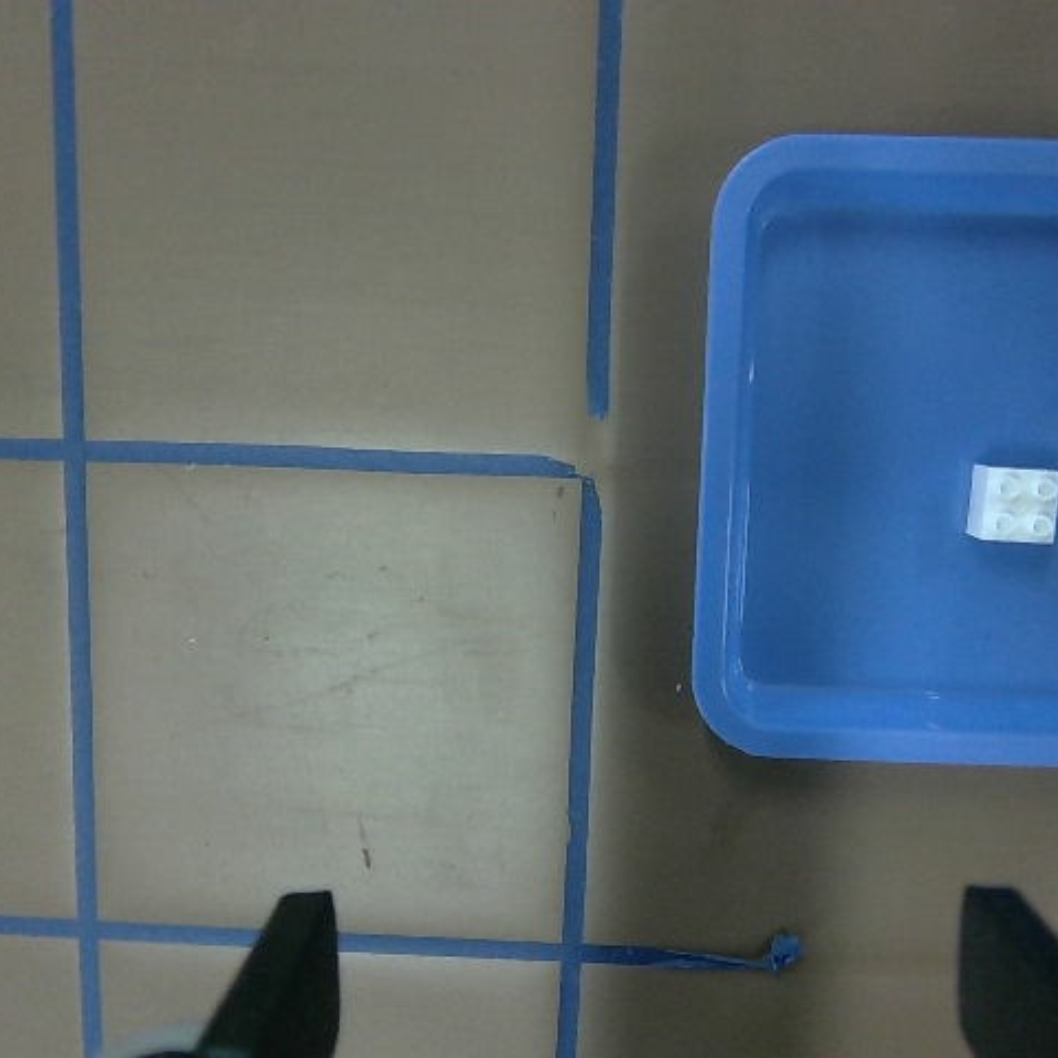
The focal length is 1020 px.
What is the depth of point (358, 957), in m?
0.51
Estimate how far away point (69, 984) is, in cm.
51.2
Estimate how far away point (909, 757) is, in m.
0.46
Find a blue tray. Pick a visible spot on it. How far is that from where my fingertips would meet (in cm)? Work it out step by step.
Where the fingertips would meet: at (653, 899), depth ≈ 16.0 cm
Blue tray: at (937, 307), depth ≈ 45.5 cm
Forward = object depth - fingertip depth = 45.5 - 16.0 = 29.5 cm
Right of the fingertips ≈ 14.9 cm
Down from the fingertips ≈ -15.8 cm
Distance = sqrt(forward^2 + right^2 + down^2) = sqrt(29.5^2 + 14.9^2 + (-15.8)^2) = 36.6 cm
